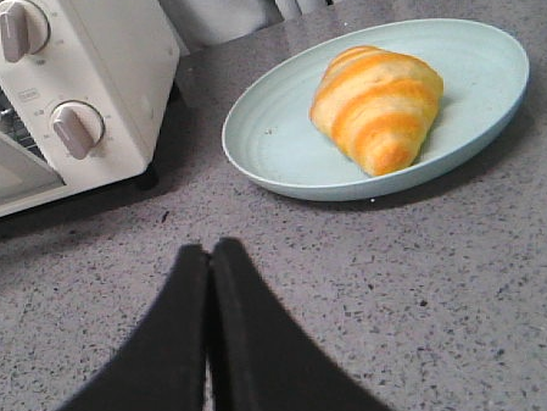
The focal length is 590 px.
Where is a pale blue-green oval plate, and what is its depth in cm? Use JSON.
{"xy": [273, 143], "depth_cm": 43.3}
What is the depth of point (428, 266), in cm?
28.7
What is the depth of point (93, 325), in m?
0.344
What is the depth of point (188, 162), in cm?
46.3
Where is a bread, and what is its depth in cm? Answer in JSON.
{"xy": [375, 103], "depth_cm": 35.4}
